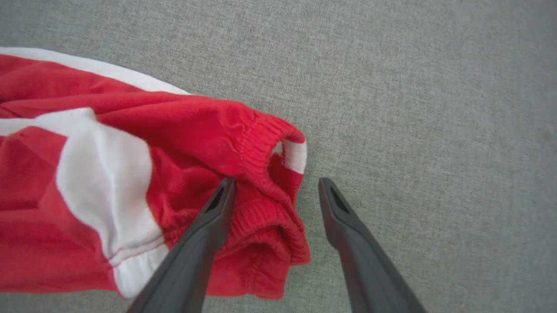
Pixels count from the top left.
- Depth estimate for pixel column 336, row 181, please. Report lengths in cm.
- 13.3 centimetres
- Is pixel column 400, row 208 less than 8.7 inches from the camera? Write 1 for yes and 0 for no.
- 1
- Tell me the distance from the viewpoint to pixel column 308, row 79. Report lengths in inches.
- 5.5 inches
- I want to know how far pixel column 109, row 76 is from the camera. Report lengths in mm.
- 123 millimetres
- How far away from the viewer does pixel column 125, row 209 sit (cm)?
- 7.7 centimetres
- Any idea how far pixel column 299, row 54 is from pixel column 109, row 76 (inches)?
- 4.6 inches
